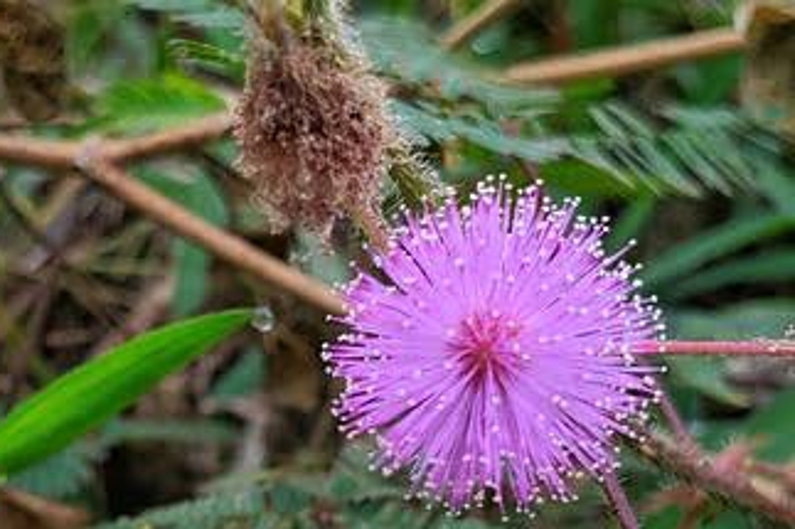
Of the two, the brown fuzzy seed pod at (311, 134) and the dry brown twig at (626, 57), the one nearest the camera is the brown fuzzy seed pod.
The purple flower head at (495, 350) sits 16.1 cm from the camera.
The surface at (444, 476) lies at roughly 16.4 cm from the camera.
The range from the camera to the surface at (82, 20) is 26.6 cm.
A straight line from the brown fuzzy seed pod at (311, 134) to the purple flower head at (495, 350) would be 1.9 cm long.
